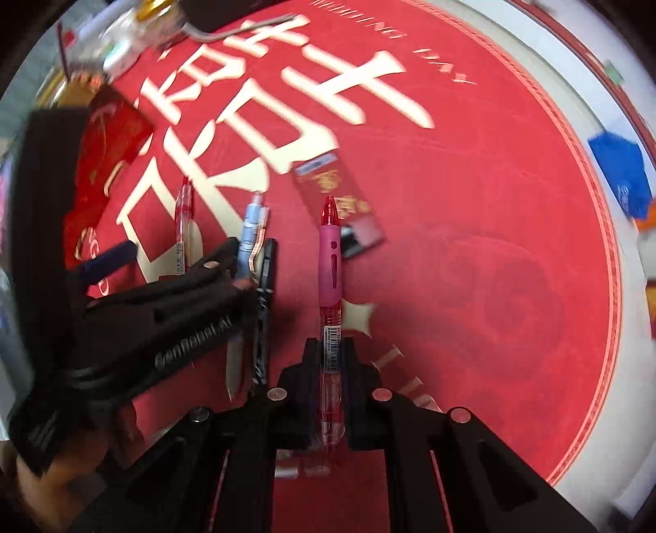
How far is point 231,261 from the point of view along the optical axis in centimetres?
14.0

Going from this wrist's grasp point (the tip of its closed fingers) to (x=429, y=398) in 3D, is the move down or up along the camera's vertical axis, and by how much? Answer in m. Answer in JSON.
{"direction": "down", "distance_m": 0.041}

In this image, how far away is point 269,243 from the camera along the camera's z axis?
0.496ft

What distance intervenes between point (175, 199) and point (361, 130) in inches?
6.03

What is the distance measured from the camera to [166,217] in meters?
0.167

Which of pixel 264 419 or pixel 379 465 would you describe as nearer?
pixel 264 419

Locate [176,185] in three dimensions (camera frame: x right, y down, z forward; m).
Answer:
(-0.126, -0.077, 0.168)

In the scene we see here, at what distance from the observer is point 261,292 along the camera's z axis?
150 millimetres

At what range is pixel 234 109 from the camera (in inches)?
6.69

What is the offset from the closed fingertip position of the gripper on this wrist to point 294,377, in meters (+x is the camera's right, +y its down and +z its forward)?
(-0.015, 0.000, -0.039)

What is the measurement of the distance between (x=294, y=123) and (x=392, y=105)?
78 mm

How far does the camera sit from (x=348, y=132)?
160 mm

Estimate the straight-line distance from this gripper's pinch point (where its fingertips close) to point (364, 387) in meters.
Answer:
0.048

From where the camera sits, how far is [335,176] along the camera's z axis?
147 millimetres

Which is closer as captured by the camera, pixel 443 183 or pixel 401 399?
pixel 401 399

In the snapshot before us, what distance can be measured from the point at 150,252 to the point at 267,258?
10.9 cm

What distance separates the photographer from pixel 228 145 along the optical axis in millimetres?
167

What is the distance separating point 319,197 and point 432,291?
0.091 metres

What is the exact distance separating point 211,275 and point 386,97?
7.18 inches

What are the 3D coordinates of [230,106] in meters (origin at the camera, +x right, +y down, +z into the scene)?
(-0.088, -0.152, 0.171)

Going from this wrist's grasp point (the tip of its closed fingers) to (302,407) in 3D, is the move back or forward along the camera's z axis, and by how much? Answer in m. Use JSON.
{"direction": "back", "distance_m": 0.057}

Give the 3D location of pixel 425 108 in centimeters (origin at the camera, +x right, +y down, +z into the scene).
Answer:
(7.5, -13.6, 15.7)

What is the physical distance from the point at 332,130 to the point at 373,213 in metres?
0.071

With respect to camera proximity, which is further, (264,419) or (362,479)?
(362,479)

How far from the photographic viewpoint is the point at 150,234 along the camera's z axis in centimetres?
16.8
